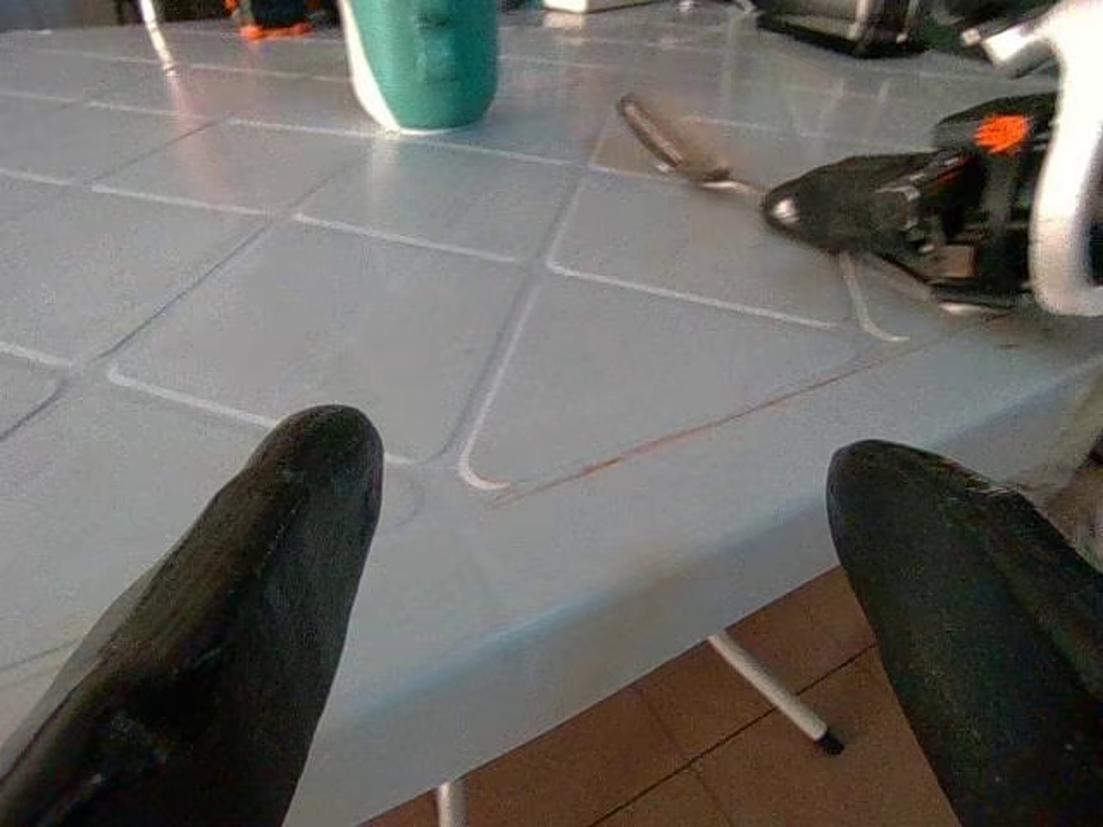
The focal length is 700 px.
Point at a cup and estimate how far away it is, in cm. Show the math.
Location: (424, 59)
Endpoints: (348, 67), (497, 67)
Size in the image = 497 - 348 = 149 px
Physical size: about 7.5 cm
Depth = focal length * physical size / size in the image = 700 * 7.5 / 149 = 35.2 cm
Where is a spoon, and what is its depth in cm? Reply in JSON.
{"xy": [671, 147], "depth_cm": 32.6}
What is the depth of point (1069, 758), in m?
0.059
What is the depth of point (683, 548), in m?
0.145
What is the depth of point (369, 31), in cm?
32.7
